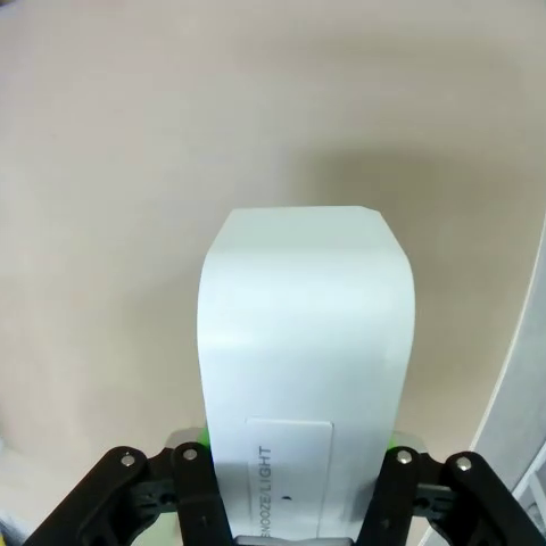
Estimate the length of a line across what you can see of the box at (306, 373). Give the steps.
True size: about 4.8 cm
Edge pixels: (200, 373), (405, 373)
Size in pixels = 405 - 200 = 205 px
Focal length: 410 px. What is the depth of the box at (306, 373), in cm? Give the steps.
Distance from the camera = focal length * true size / size in pixels = 410 * 4.8 / 205 = 9.6 cm
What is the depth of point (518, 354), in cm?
117.5
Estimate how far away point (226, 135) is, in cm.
21.5
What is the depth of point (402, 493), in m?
0.095
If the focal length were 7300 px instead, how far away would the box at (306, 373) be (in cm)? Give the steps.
Distance from the camera = focal length * true size / size in pixels = 7300 * 4.8 / 205 = 170.9 cm
